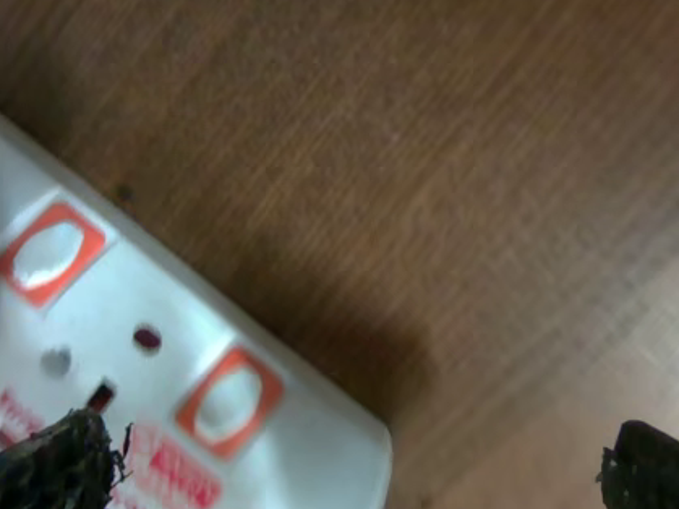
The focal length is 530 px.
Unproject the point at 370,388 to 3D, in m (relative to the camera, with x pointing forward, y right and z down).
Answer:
(0.141, 0.008, 0.036)

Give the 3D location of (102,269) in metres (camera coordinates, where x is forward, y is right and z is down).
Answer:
(0.124, -0.054, 0.004)

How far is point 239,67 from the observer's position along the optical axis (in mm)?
146

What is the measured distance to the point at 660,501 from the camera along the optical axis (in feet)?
0.26

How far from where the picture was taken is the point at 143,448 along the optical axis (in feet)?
0.39

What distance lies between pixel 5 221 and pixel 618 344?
0.504ft

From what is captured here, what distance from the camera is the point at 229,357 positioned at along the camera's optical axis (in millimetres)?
122

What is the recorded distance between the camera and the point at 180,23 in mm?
148

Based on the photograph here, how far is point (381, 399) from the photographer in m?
0.14

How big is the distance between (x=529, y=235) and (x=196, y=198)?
0.297 feet

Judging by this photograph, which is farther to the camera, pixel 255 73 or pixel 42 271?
pixel 255 73

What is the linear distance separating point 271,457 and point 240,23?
11.3cm

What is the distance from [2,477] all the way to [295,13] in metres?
0.12

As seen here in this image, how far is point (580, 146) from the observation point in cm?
13.6

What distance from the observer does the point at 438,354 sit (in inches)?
5.50

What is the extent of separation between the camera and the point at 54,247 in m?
0.12

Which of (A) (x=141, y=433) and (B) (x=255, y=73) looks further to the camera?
(B) (x=255, y=73)

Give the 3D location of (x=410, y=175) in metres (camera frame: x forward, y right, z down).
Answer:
(0.141, 0.019, -0.021)

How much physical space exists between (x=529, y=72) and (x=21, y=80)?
0.14 meters

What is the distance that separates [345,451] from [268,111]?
0.09 metres

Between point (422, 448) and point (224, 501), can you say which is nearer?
point (224, 501)
